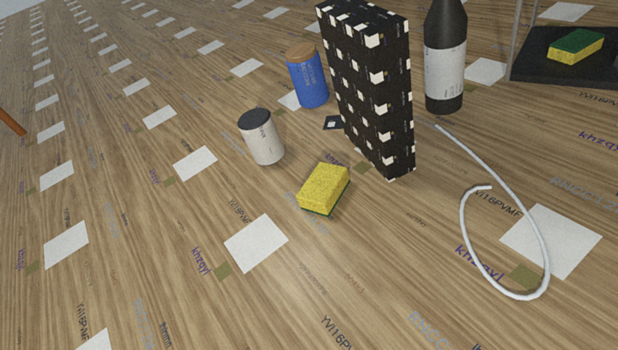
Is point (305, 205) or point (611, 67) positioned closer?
point (305, 205)

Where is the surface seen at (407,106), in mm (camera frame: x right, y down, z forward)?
(156, -109, 536)

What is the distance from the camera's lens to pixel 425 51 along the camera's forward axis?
2.146 feet

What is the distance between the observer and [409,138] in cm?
58.2

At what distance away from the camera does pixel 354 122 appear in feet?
2.15

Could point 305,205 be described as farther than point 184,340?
Yes

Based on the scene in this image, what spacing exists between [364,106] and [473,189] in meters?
0.23

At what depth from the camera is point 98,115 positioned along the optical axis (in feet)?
3.89

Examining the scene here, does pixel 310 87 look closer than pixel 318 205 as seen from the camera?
No

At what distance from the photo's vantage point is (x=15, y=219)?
2.840ft

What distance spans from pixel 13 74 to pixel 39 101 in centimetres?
68.8

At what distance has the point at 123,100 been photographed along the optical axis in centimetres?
122.2

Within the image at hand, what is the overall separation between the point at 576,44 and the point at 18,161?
1.56 m

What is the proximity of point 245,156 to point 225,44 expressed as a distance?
0.75m

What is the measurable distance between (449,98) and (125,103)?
1064 millimetres

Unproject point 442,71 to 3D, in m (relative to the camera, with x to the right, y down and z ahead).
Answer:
(0.258, -0.200, 0.653)

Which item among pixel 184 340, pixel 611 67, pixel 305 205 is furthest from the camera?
pixel 611 67

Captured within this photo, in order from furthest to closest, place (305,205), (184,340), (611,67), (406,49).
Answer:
(611,67) > (305,205) > (184,340) > (406,49)

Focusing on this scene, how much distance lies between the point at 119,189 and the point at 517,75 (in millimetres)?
959

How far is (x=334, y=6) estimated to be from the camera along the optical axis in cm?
54.0

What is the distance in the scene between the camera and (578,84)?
0.68 metres

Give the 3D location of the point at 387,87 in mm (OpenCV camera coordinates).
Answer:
(115, -128, 499)

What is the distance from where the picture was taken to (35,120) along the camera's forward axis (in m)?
1.30
